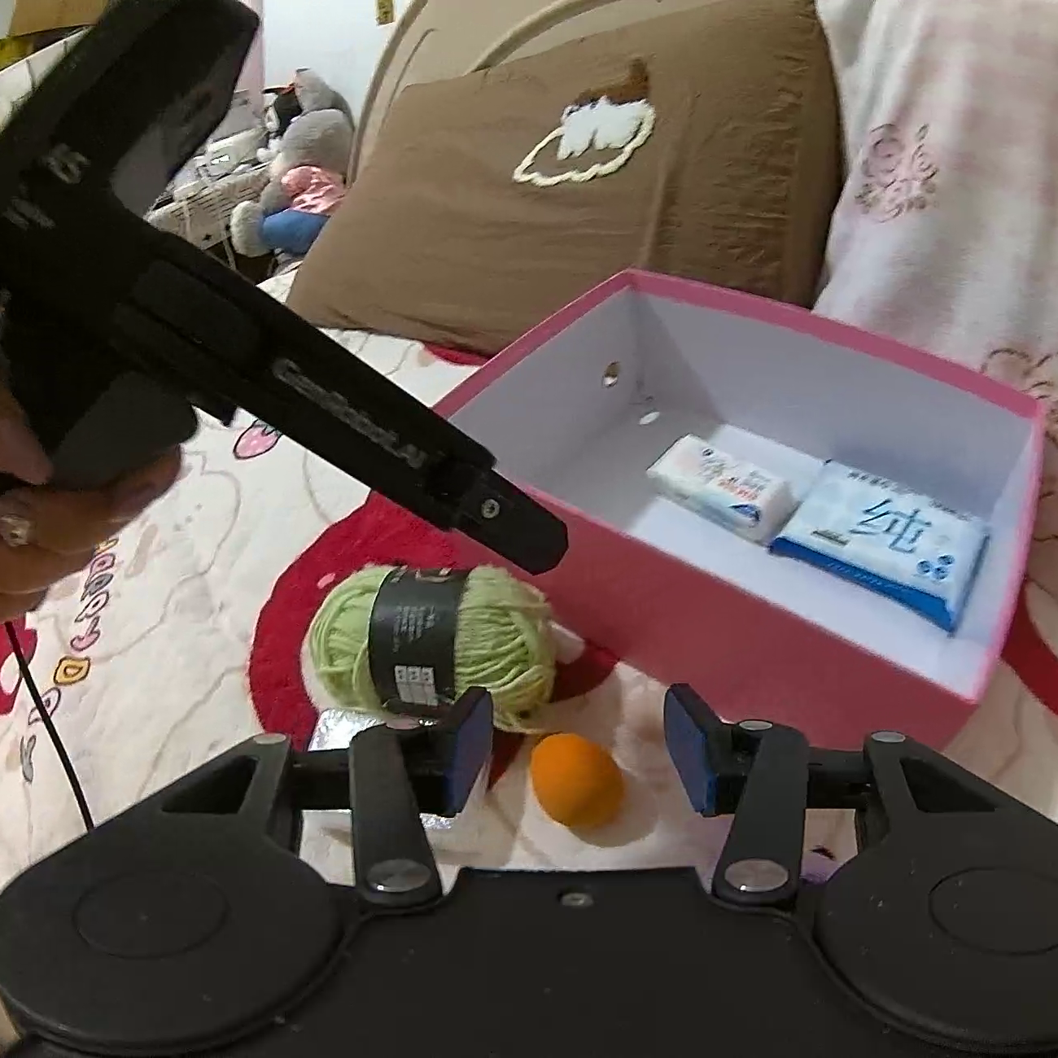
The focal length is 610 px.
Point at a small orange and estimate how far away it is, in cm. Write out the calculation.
Location: (579, 780)
Opposite edges: (529, 783), (627, 783)
Apparent size = 627 − 529 = 98 px
Actual size ≈ 4.4 cm
Depth = focal length × actual size ÷ apparent size = 610 × 4.4 ÷ 98 = 27.4 cm
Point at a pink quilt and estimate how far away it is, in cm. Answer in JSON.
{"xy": [1026, 204], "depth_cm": 22.0}
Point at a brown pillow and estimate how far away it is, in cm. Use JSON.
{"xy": [546, 188], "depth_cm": 44.2}
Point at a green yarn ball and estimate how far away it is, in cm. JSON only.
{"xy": [432, 644], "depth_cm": 26.8}
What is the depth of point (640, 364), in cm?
43.9
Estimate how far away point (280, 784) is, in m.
0.071
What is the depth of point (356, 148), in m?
0.908
